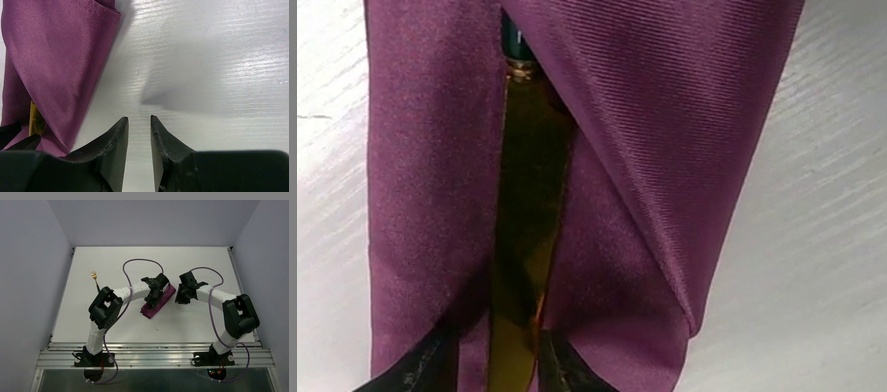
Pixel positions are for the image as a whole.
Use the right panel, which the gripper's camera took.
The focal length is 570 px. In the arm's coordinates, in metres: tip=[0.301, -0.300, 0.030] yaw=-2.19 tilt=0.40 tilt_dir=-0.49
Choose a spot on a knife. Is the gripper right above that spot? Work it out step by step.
Knife: pixel (528, 211)
Where the gripper would land: (499, 313)
Error right in the image ~ 0.009 m
Error up in the image ~ 0.032 m
Image right, in the arm's axes = (cos(yaw), sin(yaw)) = (cos(-2.19), sin(-2.19)) = (-0.580, -0.814)
Image up, in the arm's axes = (-sin(yaw), cos(yaw)) = (0.814, -0.580)
Move = error right * image right + error up * image up = 0.009 * (-0.580, -0.814) + 0.032 * (0.814, -0.580) = (0.021, -0.026) m
Goal = tip + move = (0.301, -0.300) + (0.021, -0.026) = (0.322, -0.326) m
Distance to move = sqrt(0.021**2 + (-0.026)**2) = 0.033 m
Lined up (within 0.02 m)? 0.033 >= 0.02, so no
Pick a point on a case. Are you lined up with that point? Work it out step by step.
Case: pixel (643, 139)
Where the gripper would land: (499, 313)
Error right in the image ~ 0.034 m
Error up in the image ~ 0.054 m
Image right, in the arm's axes = (cos(yaw), sin(yaw)) = (cos(-2.19), sin(-2.19)) = (-0.580, -0.814)
Image up, in the arm's axes = (-sin(yaw), cos(yaw)) = (0.814, -0.580)
Move = error right * image right + error up * image up = 0.034 * (-0.580, -0.814) + 0.054 * (0.814, -0.580) = (0.024, -0.059) m
Goal = tip + move = (0.301, -0.300) + (0.024, -0.059) = (0.325, -0.359) m
Distance to move = sqrt(0.024**2 + (-0.059)**2) = 0.064 m
Lined up (within 0.02 m)? 0.064 >= 0.02, so no
